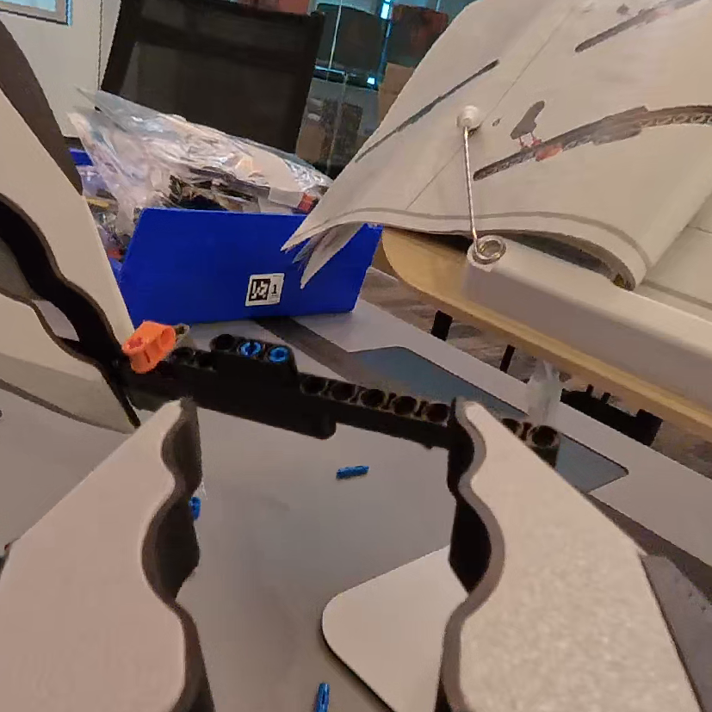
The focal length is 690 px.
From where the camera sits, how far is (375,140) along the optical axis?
41.8 centimetres

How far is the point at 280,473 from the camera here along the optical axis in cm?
42.5

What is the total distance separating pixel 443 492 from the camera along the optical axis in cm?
44.9

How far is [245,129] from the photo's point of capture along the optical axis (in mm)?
1486

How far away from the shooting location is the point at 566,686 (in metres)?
0.070
